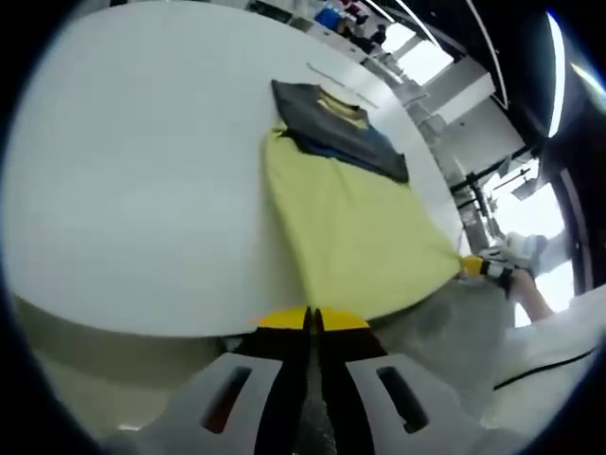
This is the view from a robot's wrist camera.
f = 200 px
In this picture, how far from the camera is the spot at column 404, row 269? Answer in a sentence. The spot at column 404, row 269 is at a depth of 9.3in.
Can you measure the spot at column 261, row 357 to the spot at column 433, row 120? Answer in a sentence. The distance of the spot at column 261, row 357 from the spot at column 433, row 120 is about 166.9in.
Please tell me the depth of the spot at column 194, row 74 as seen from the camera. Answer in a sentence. In camera coordinates, the spot at column 194, row 74 has a depth of 8.2in.
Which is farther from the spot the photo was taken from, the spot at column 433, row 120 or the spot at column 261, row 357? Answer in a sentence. Of the spot at column 433, row 120 and the spot at column 261, row 357, the one sitting further away is the spot at column 433, row 120.
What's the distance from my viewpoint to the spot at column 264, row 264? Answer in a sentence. The distance from the camera to the spot at column 264, row 264 is 6.9in.
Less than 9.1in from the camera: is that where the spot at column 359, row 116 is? nope
